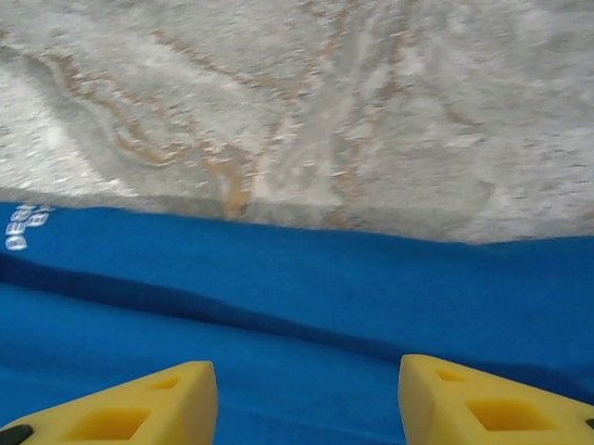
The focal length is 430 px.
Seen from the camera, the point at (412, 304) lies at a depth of 16.4 centimeters.
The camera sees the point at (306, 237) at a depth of 17.3 centimeters.
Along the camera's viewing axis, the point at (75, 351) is 18.0 centimeters out.
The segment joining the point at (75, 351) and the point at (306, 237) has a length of 10.9 centimeters.
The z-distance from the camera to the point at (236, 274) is 17.5 centimeters.
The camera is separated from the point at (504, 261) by 16.2 centimeters.
